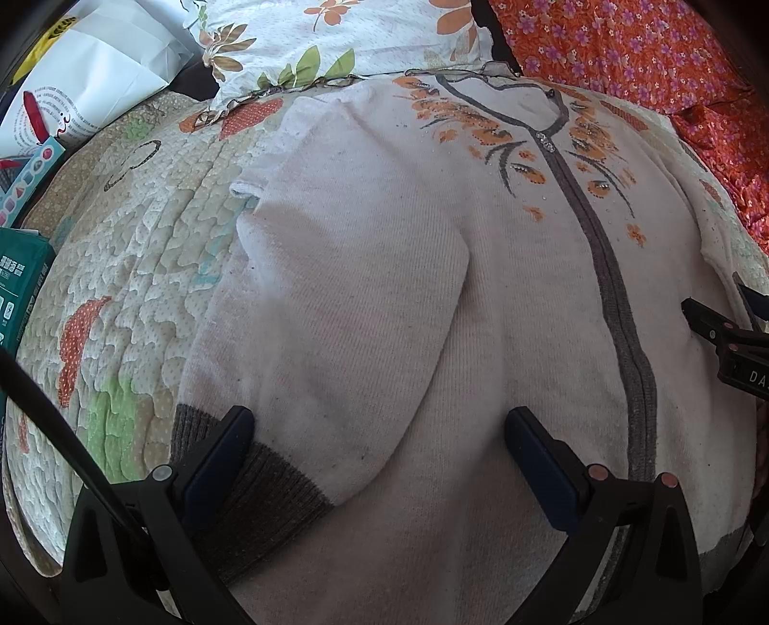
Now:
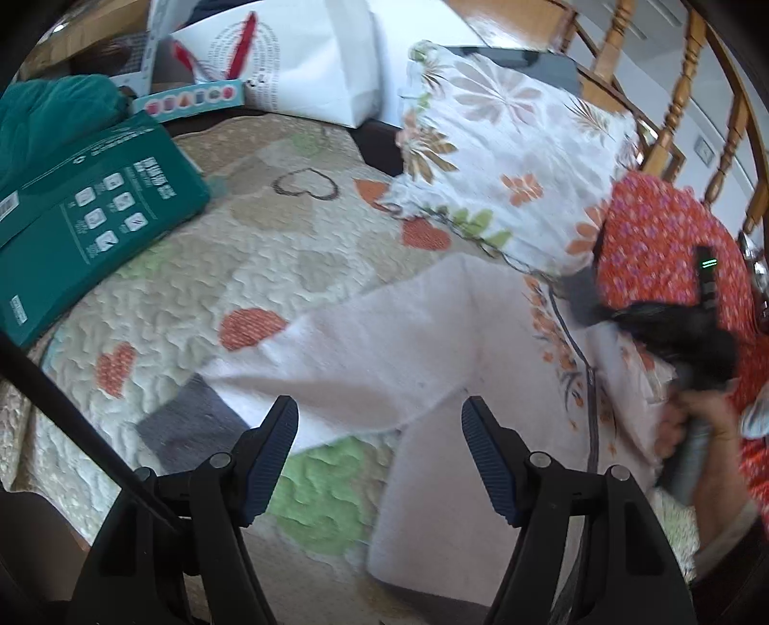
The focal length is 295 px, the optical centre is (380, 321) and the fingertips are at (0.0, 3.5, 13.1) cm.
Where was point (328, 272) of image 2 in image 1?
[134, 224]
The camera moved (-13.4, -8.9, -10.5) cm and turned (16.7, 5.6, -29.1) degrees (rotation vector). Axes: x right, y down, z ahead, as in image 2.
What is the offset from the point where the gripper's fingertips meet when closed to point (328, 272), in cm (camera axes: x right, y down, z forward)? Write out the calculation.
Same point in image 1: (134, 224)
Lens distortion: too large to triangulate
Estimated depth: about 31.3 cm
Right of the camera = (x - centre x) * depth / focal length = (328 - 380) * 31.3 / 295 = -5.5 cm
Down from the camera = (y - centre y) * depth / focal length = (272 - 321) * 31.3 / 295 = -5.2 cm
Offset = (right, down, depth) - fingertips = (-5.5, -5.2, 31.3) - (0.0, 3.5, 13.1) = (-5.5, -8.7, 18.2) cm
Between the fingers? no
